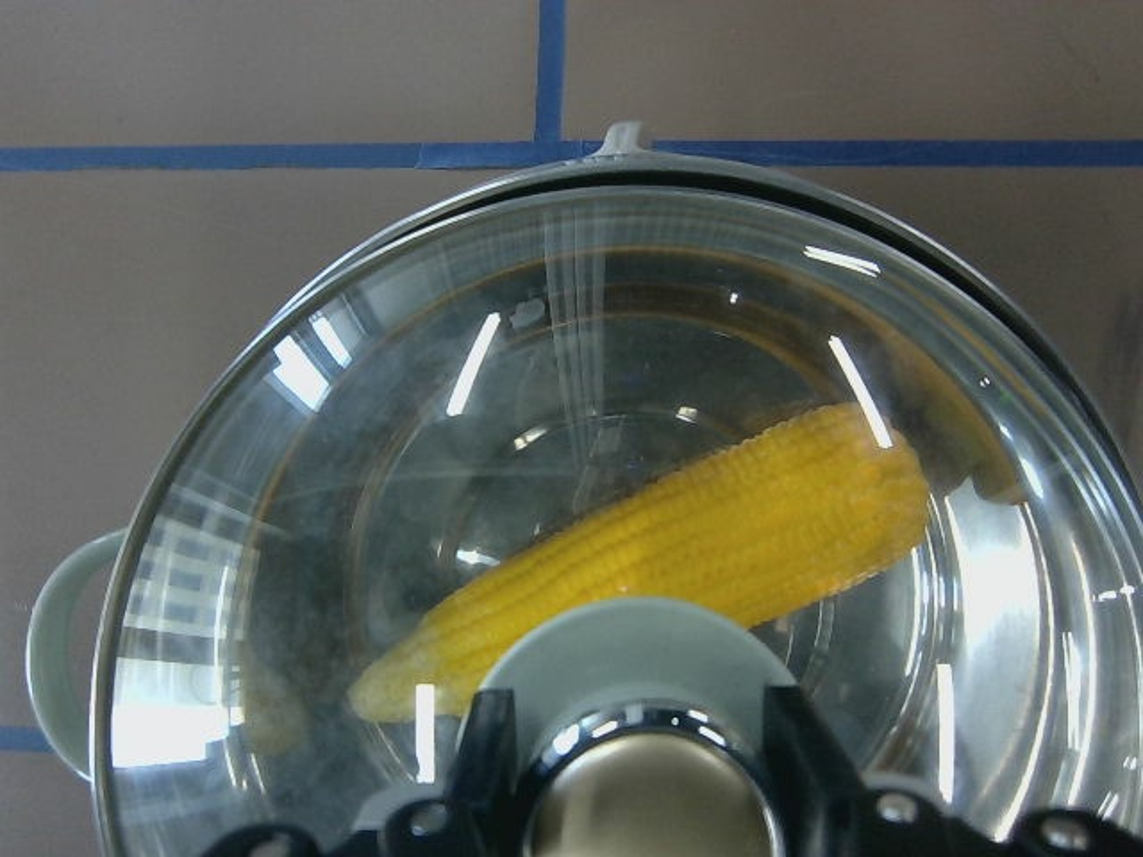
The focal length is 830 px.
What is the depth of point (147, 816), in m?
0.193
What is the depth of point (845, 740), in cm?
24.6
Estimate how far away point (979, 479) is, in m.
0.211
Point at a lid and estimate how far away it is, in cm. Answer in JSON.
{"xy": [538, 349], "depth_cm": 24.2}
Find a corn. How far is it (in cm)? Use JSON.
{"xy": [763, 527], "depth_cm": 22.5}
